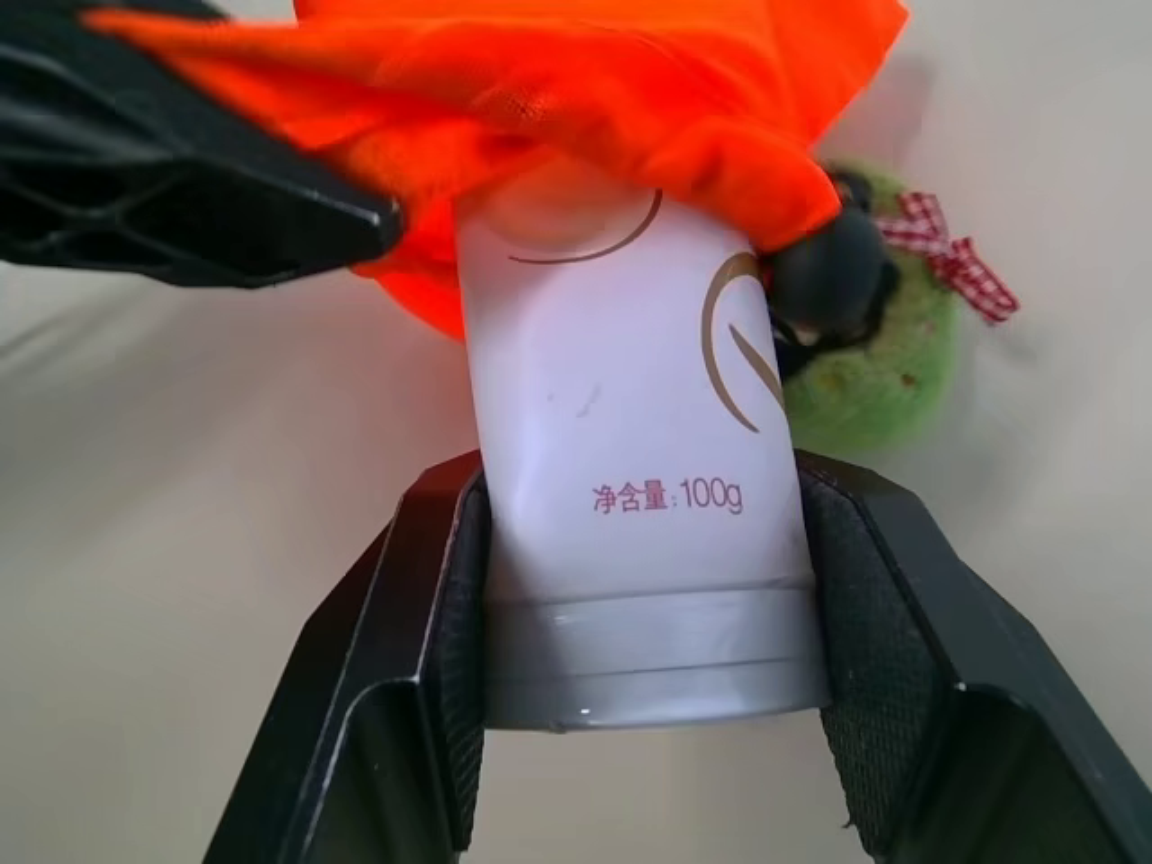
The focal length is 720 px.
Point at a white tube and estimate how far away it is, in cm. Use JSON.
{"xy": [654, 603], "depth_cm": 7.3}
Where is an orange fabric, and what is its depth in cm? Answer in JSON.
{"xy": [702, 99], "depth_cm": 9.0}
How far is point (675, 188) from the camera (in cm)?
9.0
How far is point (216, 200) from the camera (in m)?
0.07
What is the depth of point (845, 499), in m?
0.08
